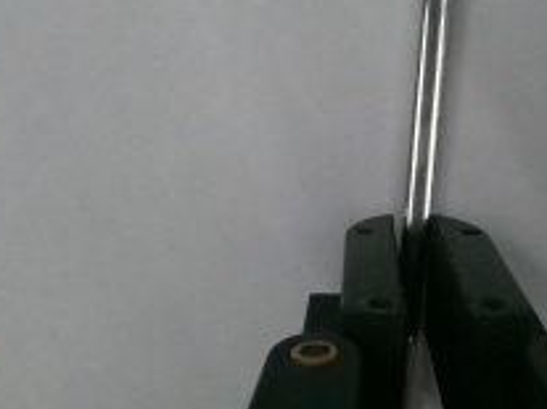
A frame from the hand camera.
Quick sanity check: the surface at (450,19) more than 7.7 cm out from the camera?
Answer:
Yes
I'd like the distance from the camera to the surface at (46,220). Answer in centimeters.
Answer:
11.9
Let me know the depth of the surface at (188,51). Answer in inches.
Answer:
4.5
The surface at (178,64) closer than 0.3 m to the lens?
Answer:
Yes
